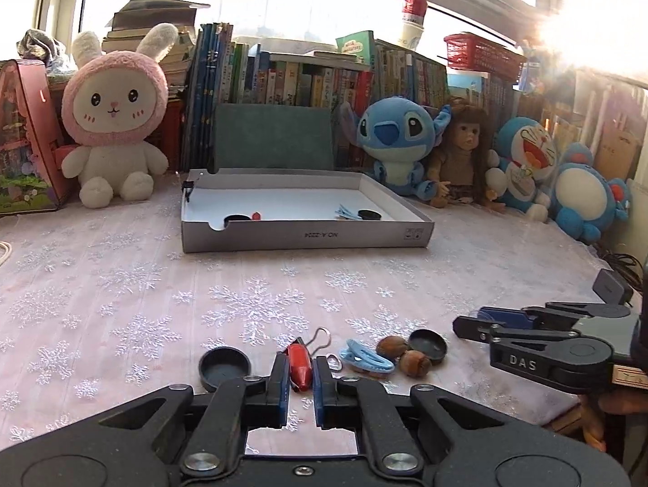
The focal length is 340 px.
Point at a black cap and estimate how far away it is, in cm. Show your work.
Position in the image: (224, 366)
Edge pixels: (199, 376), (245, 354)
Apparent size = sqrt((245 - 199)^2 + (376 - 354)^2) = 51 px
True size: about 3.3 cm
Depth = focal length * true size / apparent size = 340 * 3.3 / 51 = 22.0 cm
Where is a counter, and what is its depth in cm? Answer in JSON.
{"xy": [123, 287], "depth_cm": 27.3}
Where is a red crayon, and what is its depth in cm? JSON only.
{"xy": [298, 363], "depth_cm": 15.8}
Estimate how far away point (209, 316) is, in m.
0.26
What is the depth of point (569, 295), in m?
0.37
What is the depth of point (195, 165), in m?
0.59
